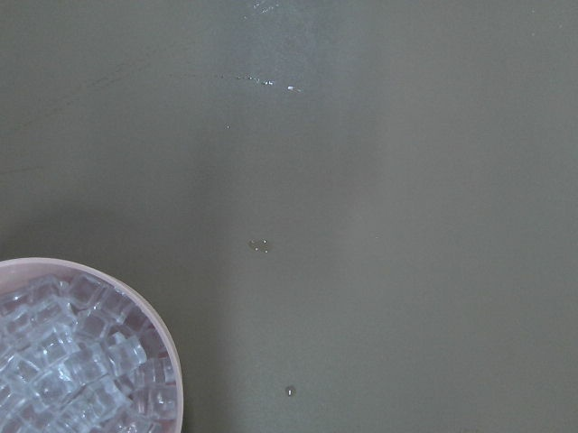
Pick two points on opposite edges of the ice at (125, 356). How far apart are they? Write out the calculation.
Actual size ≈ 2.2 cm
Edges: (119, 343), (132, 369)
Apparent size = √((132 - 119)² + (369 - 343)²) = 29 px
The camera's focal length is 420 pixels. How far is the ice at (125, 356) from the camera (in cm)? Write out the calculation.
Distance from the camera = focal length × actual size / apparent size = 420 × 2.2 / 29 = 31.9 cm
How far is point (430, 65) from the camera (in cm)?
40.9
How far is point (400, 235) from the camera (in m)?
0.394
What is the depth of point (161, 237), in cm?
38.2
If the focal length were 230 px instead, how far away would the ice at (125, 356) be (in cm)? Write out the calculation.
Distance from the camera = focal length × actual size / apparent size = 230 × 2.2 / 29 = 17.4 cm
